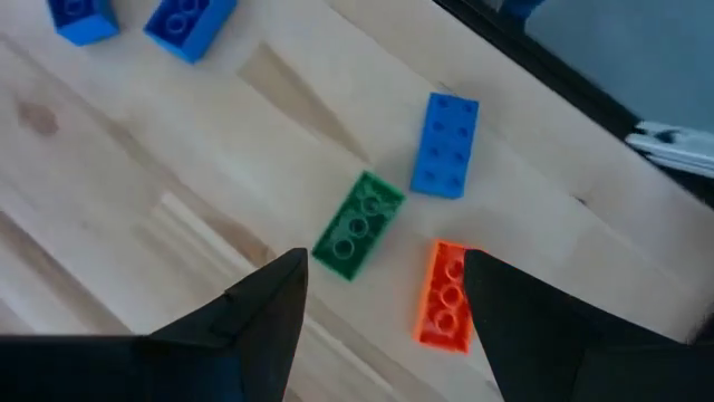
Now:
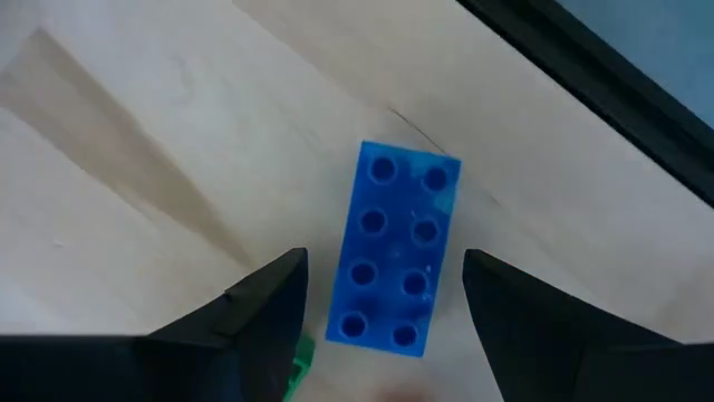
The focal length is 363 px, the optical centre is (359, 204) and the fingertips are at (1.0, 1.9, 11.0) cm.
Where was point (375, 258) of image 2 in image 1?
[439, 145]
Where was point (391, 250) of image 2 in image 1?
[447, 141]
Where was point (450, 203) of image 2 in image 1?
[474, 120]
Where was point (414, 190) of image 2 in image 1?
[457, 113]
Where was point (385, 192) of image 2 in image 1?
[443, 113]
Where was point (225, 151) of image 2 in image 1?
[356, 102]
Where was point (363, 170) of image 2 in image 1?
[432, 105]
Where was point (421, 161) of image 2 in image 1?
[459, 102]
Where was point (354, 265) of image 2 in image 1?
[429, 147]
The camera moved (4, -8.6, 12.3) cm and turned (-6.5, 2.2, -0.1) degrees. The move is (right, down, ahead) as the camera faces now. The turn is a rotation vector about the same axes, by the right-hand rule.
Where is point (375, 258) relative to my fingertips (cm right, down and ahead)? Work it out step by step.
Same point in image 1: (439, 145)
Lens distortion: small
Without the rotation = (439, 145) rotated by (6.5, -2.2, 0.1) degrees = (426, 103)
Disparity in y = 103 - 258 = -155 px
Pixels from centre = 103 - 204 = -101 px
Depth = (focal length * move down - pixels from centre * move ahead) / disparity = (363 * (-8.6) - (-101) * 12.3) / (-155) = (-3121.8 - (-1242.3)) / (-155) = -1879.5 / (-155) = 12.1 cm
Right of the camera = (x - centre x) * depth / focal length = (375 - 359) * 12.1 / 363 = 0.5 cm
Down from the camera = (y - centre y) * depth / focal length = (258 - 204) * 12.1 / 363 = 1.8 cm
Offset = (right, down, depth) - fingertips = (0.5, 1.8, 12.1) - (1.0, 1.9, 11.0) = (-0.5, -0.1, 1.1) cm
Between the fingers? maybe
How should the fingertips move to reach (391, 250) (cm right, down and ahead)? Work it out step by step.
Same point in image 1: (447, 141)
Lens distortion: small
Without the rotation = (447, 141) rotated by (6.5, -2.2, 0.1) degrees = (435, 98)
Disparity in y = 98 - 250 = -152 px
Pixels from centre = 98 - 204 = -106 px
Depth = (focal length * move down - pixels from centre * move ahead) / disparity = (363 * (-8.6) - (-106) * 12.3) / (-152) = (-3121.8 - (-1303.8)) / (-152) = -1818 / (-152) = 12.0 cm
Right of the camera = (x - centre x) * depth / focal length = (391 - 359) * 12.0 / 363 = 1.1 cm
Down from the camera = (y - centre y) * depth / focal length = (250 - 204) * 12.0 / 363 = 1.5 cm
Offset = (right, down, depth) - fingertips = (1.1, 1.5, 12.0) - (1.0, 1.9, 11.0) = (0.1, -0.4, 1.0) cm
Between the fingers? maybe
